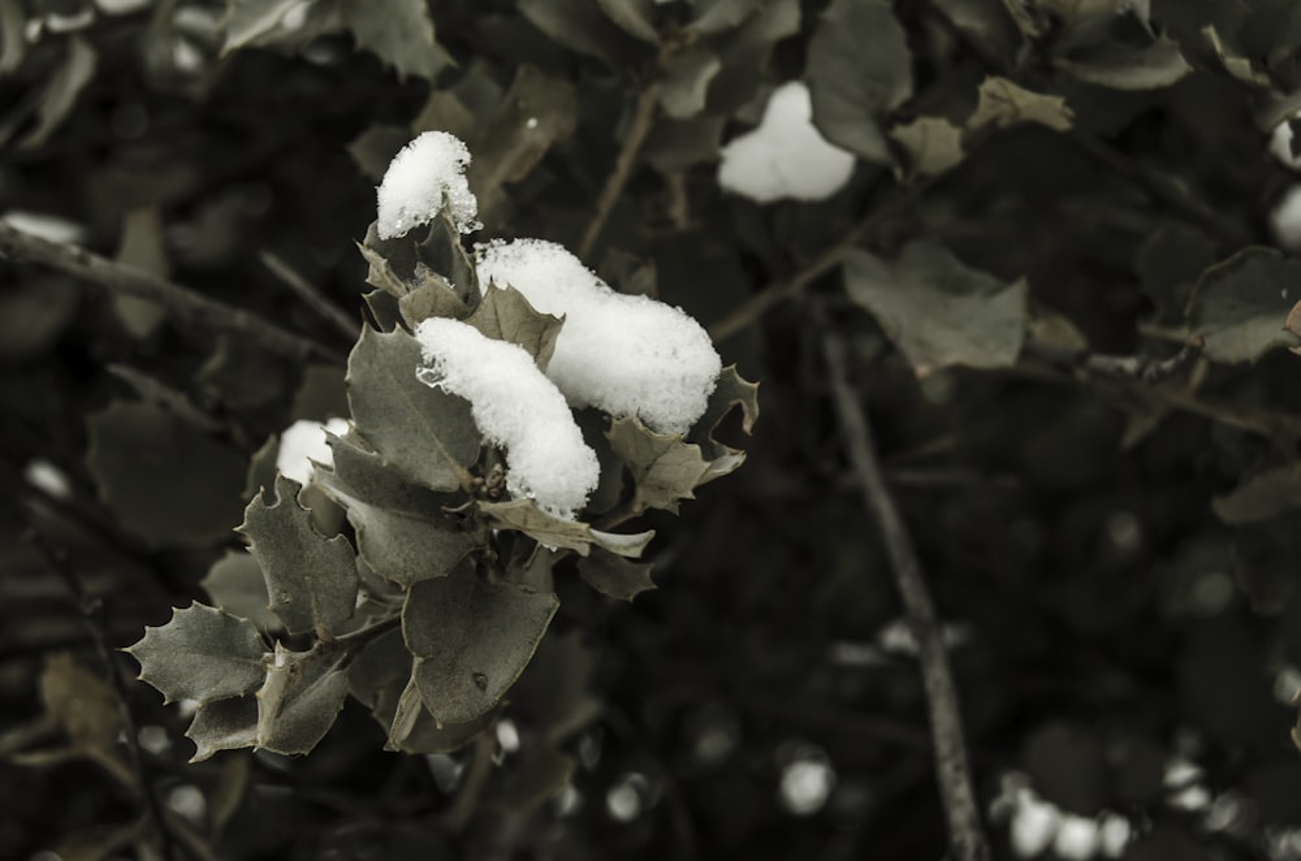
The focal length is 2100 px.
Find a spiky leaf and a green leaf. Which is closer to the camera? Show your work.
Spiky leaf: at (471, 640), depth ≈ 37.5 cm
Green leaf: at (939, 307), depth ≈ 46.6 cm
Depths: 37.5 < 46.6
Closer: spiky leaf
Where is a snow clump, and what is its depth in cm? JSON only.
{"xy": [609, 338], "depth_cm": 40.0}
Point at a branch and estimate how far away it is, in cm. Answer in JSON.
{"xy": [622, 165], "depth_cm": 47.2}
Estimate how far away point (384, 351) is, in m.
0.365
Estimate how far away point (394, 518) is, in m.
0.370
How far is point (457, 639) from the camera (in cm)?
37.5
